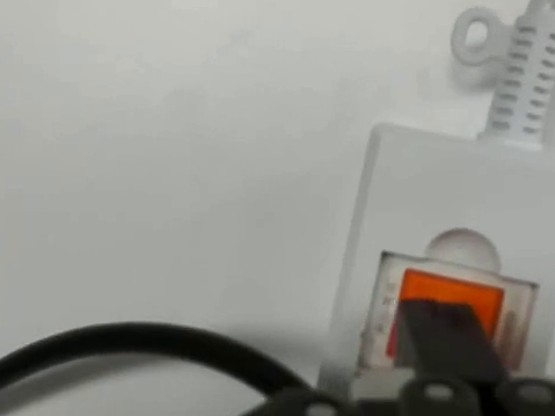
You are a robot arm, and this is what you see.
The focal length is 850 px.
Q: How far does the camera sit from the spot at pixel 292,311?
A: The camera is 22.1 cm from the spot at pixel 292,311.
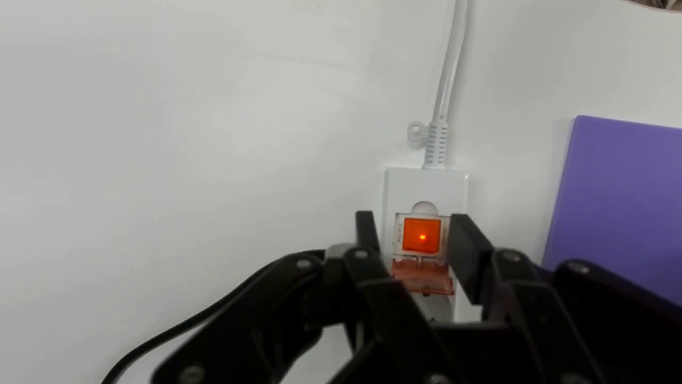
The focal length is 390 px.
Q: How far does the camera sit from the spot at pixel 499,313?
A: The camera is 10.3 cm from the spot at pixel 499,313.
